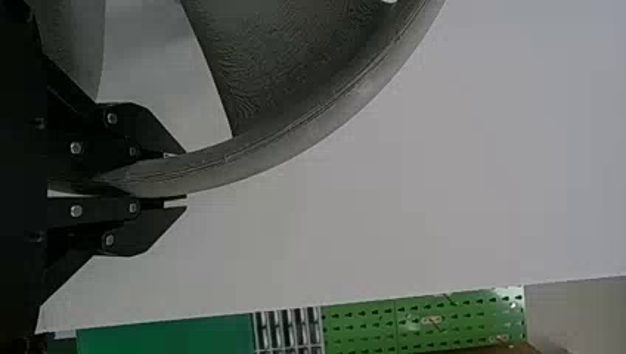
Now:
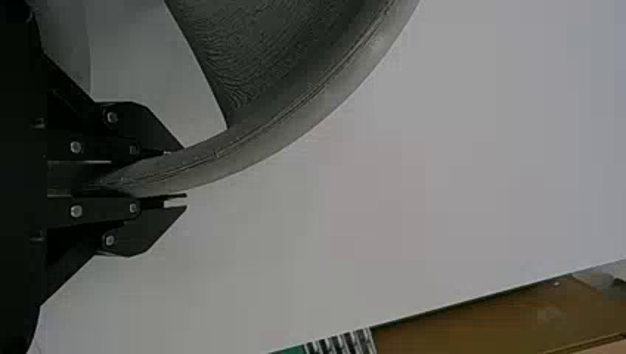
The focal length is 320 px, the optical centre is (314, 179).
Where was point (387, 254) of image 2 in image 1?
[338, 277]
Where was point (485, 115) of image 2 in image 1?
[428, 181]
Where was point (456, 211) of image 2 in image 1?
[398, 252]
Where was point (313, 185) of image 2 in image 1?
[289, 210]
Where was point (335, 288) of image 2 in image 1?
[292, 298]
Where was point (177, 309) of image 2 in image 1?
[159, 291]
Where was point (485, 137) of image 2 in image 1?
[426, 198]
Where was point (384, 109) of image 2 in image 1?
[353, 163]
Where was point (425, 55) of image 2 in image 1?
[389, 129]
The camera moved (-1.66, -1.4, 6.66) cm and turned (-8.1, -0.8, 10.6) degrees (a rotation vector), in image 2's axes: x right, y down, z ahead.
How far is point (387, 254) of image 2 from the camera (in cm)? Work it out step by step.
Match in image 1: (338, 277)
Lens distortion: small
With the camera's turn undone = (338, 277) rotated by (8.1, 0.8, -10.6) degrees = (355, 223)
Disparity in x = 355 − 387 = -32 px
Pixels from centre = 355 − 314 = 41 px
Depth = (focal length × move right − pixels from centre × move ahead) / disparity = (320 × (-1.66) − 41 × 6.66) / (-32) = (-531.2 − 273.06) / (-32) = -804.26 / (-32) = 25.1 cm
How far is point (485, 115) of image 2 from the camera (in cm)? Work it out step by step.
Match in image 1: (428, 181)
Lens distortion: small
With the camera's turn undone = (428, 181) rotated by (8.1, 0.8, -10.6) degrees = (429, 114)
Disparity in x = 429 − 485 = -56 px
Pixels from centre = 429 − 314 = 115 px
Depth = (focal length × move right − pixels from centre × move ahead) / disparity = (320 × (-1.66) − 115 × 6.66) / (-56) = (-531.2 − 765.9) / (-56) = -1297.1 / (-56) = 23.2 cm
